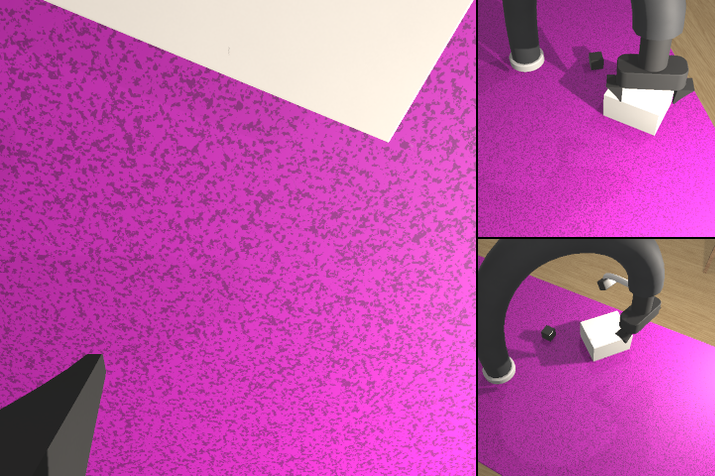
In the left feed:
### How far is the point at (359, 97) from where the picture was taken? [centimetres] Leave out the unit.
17.0

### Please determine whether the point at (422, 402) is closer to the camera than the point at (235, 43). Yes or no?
No

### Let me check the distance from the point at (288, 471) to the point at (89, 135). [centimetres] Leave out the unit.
26.0

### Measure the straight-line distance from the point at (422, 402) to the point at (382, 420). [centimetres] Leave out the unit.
2.8

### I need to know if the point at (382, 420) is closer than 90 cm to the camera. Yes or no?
Yes

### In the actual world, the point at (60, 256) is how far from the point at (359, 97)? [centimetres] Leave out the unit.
18.1

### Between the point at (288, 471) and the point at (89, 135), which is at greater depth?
point at (288, 471)

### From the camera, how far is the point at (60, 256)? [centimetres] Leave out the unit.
28.9

